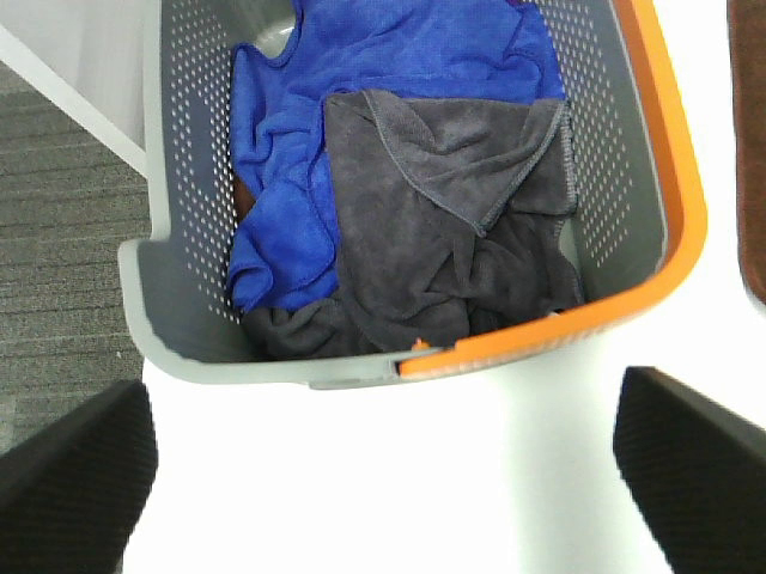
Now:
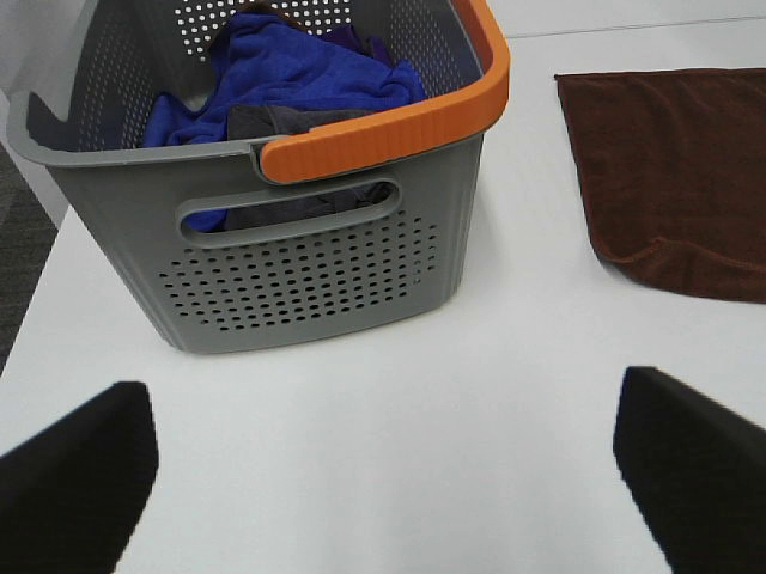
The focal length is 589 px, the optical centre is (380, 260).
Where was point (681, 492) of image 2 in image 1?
on the gripper
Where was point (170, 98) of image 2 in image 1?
[249, 52]
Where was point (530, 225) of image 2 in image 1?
hidden
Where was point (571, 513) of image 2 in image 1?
out of view
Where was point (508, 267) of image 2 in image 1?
hidden
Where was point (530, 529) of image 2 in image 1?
out of view
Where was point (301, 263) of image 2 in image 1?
hidden
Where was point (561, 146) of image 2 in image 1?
[720, 113]
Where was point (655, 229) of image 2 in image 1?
out of view
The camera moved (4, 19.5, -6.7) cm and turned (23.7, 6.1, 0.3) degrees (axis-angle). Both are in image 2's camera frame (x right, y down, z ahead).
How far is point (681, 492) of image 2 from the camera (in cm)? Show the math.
Same point in image 1: it moves with the camera, so can't triangulate
Estimated depth ≈ 9.9 cm
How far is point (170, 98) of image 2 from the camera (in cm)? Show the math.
Same point in image 1: (249, 52)
Lens distortion: small
With the camera's turn undone = (249, 52) rotated by (-23.7, -6.1, -0.3) degrees = (189, 303)
Shift in y = 303 − 98 = 205 px
Pixels from centre = 303 − 260 = 43 px
Depth = (focal length × move down − pixels from centre × move ahead) ÷ shift = (589 × 19.5 − 43 × (-6.7)) ÷ 205 = (11485.5 − (-288.1)) ÷ 205 = 11773.6 ÷ 205 = 57.4 cm
